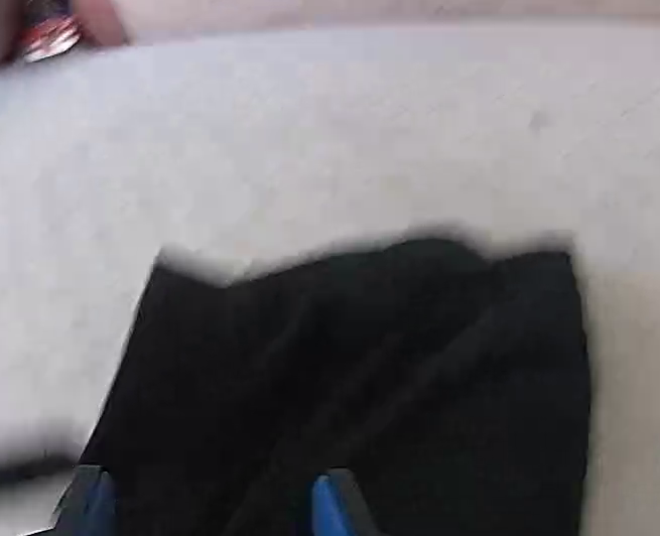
From where the picture was taken, the spot at (80, 6) is about sixty-five centimetres away.
In this image, the depth of the spot at (445, 517) is roughly twenty centimetres.
Comparing how far the spot at (633, 171) and the spot at (507, 436) are from the camera, the nearer is the spot at (507, 436).
